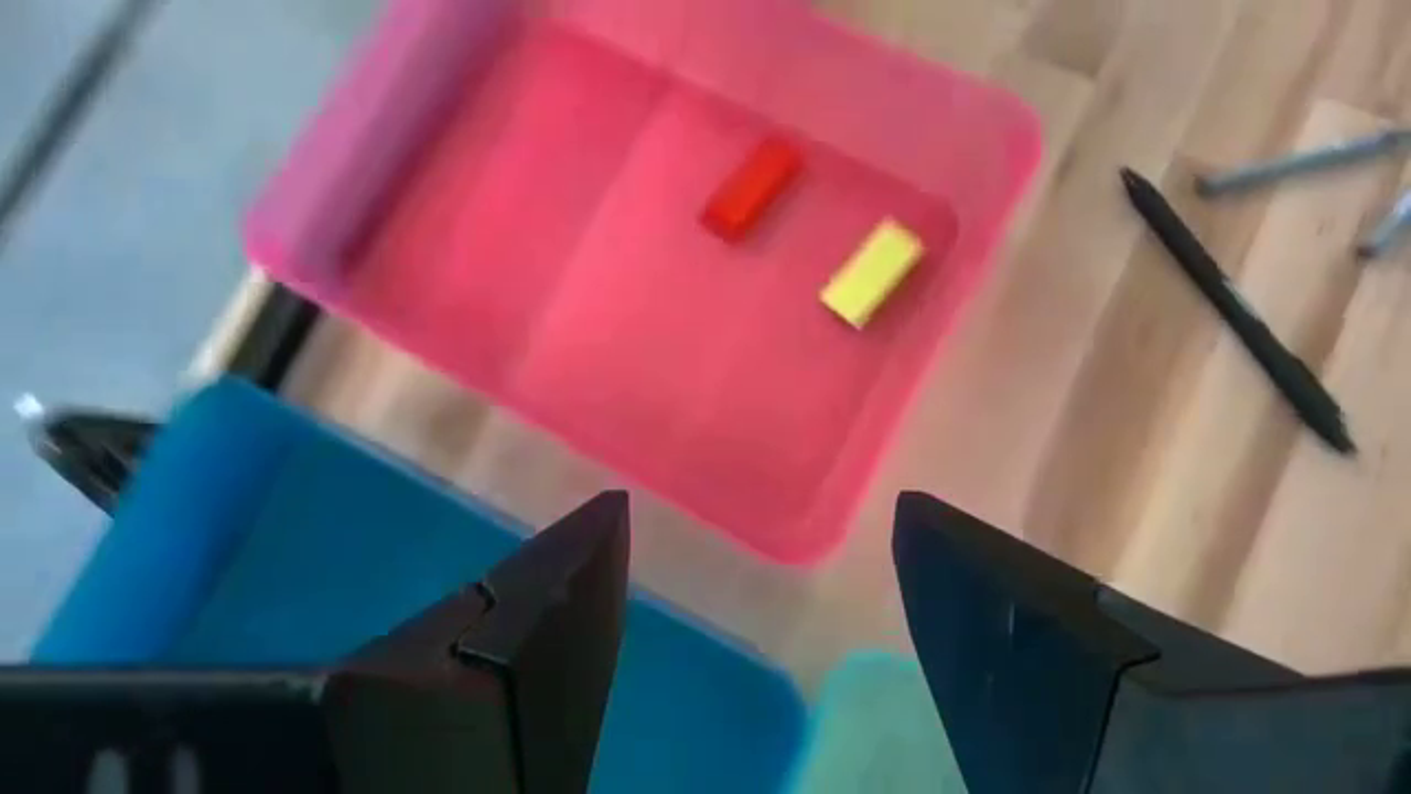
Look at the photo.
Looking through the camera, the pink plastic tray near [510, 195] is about 338 mm away.
